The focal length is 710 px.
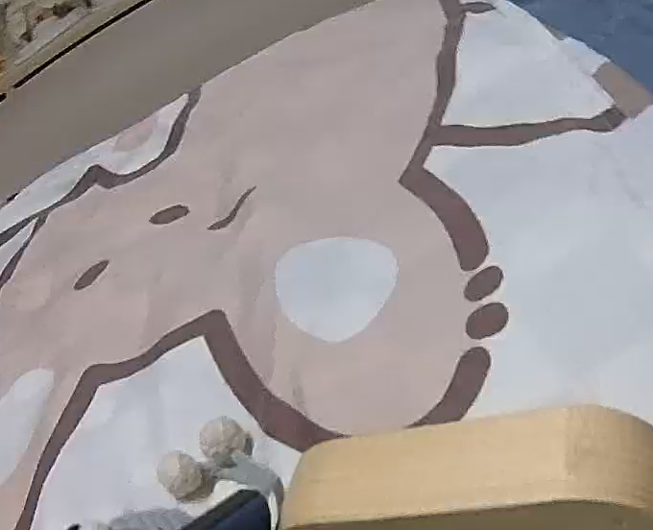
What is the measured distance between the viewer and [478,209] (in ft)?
0.801

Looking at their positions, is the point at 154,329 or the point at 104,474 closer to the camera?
the point at 104,474

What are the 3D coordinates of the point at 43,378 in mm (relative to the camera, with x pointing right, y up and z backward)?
(-134, -49, -313)

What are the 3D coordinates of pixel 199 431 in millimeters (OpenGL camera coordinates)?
(-44, -55, -236)

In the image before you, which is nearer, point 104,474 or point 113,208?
point 104,474

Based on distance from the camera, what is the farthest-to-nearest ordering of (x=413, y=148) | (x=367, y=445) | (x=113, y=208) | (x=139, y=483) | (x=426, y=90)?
(x=113, y=208) > (x=426, y=90) > (x=413, y=148) > (x=139, y=483) > (x=367, y=445)

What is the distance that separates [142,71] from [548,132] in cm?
51.7

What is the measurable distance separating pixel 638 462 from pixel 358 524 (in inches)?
1.93

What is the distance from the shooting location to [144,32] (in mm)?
797

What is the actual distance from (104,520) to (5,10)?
1.020 m

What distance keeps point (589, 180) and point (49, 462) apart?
0.229 m

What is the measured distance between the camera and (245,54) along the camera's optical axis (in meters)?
0.565

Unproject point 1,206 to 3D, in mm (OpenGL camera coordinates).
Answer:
(-263, 49, -533)

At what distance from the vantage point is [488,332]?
0.202 metres

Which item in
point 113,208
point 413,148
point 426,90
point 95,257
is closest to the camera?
point 413,148

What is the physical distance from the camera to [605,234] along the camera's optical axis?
0.658 feet

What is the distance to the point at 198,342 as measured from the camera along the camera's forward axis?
27.5 centimetres

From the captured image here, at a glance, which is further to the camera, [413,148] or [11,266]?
[11,266]

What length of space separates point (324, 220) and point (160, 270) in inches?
3.54

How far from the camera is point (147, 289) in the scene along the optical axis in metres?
0.326

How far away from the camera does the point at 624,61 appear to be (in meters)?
0.263

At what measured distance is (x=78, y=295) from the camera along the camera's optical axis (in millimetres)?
355

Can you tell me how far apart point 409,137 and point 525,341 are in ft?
0.453
